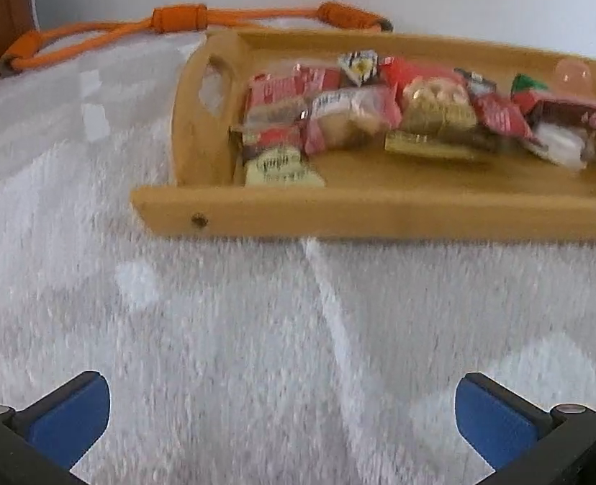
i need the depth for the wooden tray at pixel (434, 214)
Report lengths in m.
~0.242 m
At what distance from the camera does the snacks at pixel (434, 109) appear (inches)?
~11.2 in
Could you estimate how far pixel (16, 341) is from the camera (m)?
~0.213 m
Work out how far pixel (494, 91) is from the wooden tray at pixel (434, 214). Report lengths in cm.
~15.6 cm
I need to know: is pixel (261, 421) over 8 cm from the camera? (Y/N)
Y
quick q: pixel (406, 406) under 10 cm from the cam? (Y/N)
N
